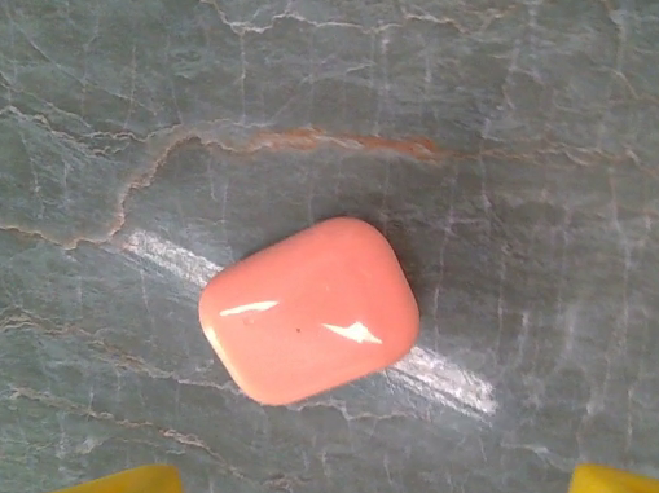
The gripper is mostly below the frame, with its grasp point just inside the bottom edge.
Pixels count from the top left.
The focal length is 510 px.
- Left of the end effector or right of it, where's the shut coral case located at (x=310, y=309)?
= left
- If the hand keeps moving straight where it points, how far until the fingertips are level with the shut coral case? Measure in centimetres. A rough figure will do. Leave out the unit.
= 5
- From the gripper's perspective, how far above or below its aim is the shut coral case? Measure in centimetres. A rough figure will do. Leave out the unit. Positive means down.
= -1
